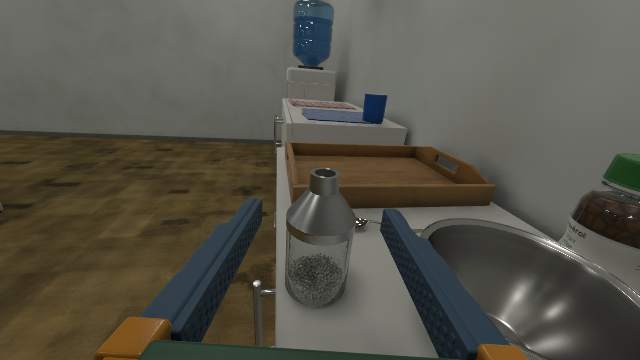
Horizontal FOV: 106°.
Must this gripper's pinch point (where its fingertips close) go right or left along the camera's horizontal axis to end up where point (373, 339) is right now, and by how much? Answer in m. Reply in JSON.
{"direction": "right", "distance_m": 0.047}

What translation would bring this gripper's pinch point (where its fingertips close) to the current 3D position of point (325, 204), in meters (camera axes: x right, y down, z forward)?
(0.003, -0.002, 0.050)

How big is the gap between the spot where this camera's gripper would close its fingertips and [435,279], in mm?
84

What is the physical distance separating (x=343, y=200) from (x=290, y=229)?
5.6cm

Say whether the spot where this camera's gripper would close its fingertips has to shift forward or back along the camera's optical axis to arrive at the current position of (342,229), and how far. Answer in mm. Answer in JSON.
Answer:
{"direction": "forward", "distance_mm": 50}

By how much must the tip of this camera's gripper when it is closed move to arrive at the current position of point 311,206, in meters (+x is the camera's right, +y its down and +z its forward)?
(-0.009, 0.000, 0.051)

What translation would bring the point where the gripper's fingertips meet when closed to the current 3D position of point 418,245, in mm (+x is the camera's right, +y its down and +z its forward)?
(47, 9, -46)

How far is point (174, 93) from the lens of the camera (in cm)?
303.7

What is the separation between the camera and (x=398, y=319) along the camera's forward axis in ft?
0.80

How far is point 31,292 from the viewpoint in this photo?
1.04m

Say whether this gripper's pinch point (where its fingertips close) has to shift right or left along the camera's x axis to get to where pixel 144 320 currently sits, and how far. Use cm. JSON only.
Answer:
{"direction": "left", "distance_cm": 4.9}

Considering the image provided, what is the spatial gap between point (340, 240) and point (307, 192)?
0.05 meters

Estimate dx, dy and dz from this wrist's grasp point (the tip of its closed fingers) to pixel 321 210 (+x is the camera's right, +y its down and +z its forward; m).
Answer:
(0.000, 0.003, 0.049)

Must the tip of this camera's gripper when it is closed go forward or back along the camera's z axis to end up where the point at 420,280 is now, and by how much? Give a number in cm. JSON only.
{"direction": "back", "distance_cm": 6.5}

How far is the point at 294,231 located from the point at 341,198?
0.173 ft

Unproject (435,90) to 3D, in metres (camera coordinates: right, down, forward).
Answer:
(0.344, -0.267, 0.728)

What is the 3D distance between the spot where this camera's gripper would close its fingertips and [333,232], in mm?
52

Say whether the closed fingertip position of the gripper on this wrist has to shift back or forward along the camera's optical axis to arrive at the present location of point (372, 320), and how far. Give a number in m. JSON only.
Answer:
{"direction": "forward", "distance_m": 0.074}

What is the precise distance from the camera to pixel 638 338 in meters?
0.17

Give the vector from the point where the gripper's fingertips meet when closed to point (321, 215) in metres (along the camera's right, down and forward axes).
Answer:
(0.000, 0.007, 0.048)
